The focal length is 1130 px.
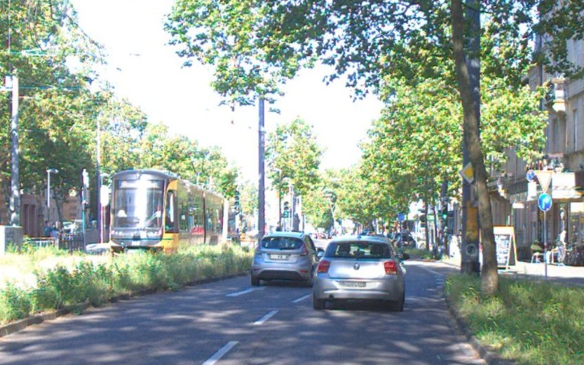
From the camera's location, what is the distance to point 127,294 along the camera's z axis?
2354cm

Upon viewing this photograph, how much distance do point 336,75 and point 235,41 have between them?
15.1 metres

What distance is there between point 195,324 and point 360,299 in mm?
3837

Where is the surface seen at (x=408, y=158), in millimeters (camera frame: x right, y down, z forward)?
(5666, -1096, 54923)

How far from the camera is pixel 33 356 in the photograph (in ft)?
44.7

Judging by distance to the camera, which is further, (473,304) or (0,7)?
(0,7)

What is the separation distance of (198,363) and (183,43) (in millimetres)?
28304

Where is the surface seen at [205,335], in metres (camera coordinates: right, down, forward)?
(-1.25, 2.12, 16.39)

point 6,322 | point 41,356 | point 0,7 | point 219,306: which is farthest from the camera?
point 0,7

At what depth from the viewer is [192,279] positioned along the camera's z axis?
97.9 ft

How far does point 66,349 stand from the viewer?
1432 cm

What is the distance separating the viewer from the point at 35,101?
258 ft

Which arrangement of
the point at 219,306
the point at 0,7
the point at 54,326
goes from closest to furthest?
the point at 54,326 → the point at 219,306 → the point at 0,7

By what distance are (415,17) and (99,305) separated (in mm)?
10443

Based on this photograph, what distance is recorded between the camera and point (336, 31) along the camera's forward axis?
25078mm

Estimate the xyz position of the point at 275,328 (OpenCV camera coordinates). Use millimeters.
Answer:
(-268, 2216, 17936)

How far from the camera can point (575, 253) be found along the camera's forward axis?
180ft

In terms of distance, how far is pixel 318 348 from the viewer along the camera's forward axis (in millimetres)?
15017

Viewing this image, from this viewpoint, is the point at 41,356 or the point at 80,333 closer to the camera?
the point at 41,356

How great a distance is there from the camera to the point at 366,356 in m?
14.1

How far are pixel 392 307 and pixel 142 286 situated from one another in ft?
19.6

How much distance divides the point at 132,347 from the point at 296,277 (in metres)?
15.4

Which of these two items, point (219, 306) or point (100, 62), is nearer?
point (219, 306)
